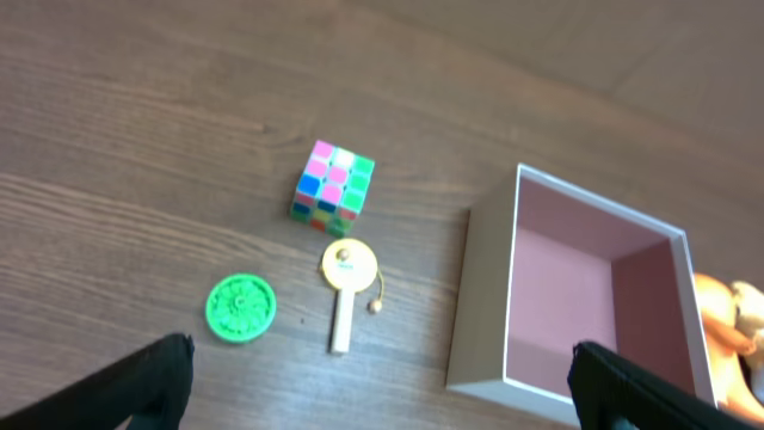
Operator: To centre the green ribbed toy in the next shot, should the wrist yaw right or left?
Robot: left
Operator: If the image were rotated a full 360 degrees, which side would the green ribbed toy be on, left or right?
Robot: left
